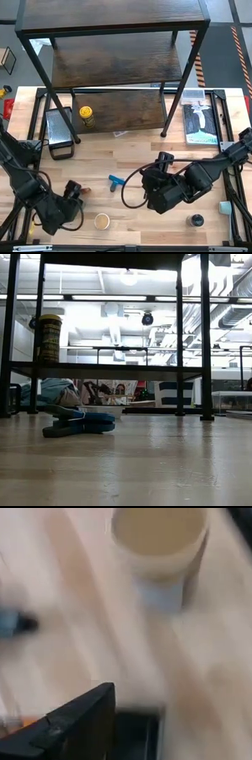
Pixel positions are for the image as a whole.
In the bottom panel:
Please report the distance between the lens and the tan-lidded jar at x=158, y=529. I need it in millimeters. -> 154 millimeters.
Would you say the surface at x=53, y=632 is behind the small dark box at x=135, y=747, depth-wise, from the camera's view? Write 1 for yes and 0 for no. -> 1
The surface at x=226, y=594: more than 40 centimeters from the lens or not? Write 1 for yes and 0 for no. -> 0
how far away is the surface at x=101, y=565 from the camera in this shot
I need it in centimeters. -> 27.8 centimeters.
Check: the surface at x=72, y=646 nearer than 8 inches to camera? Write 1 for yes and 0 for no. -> 0
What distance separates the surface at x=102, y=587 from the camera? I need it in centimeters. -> 27.4 centimeters.
